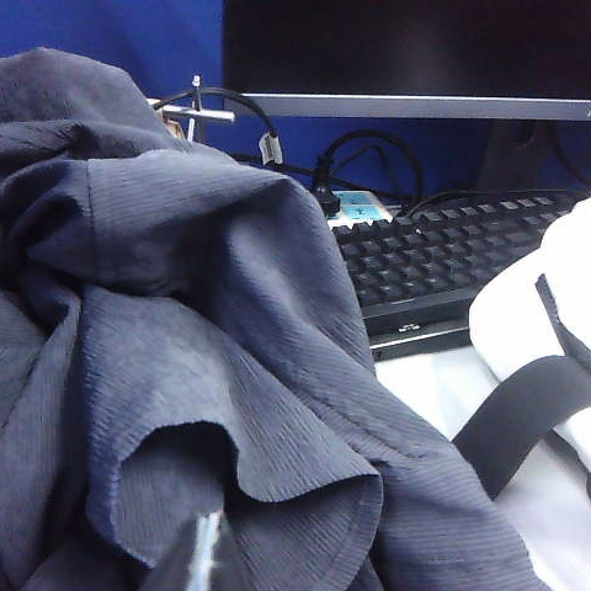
Q1. Rotating the image by a full turn, which half holds the black keyboard at column 436, row 253, left or right?
a) right b) left
A1. a

Q2. Should a rope on the ribbed fabric at column 140, row 358 be pulled rightwards to centre it in the frame?
a) yes b) no
A2. a

Q3. If the ribbed fabric at column 140, row 358 were slid sideways to the nearer side edge of the photo, which edge would it reach, right or left?
a) right b) left
A3. b

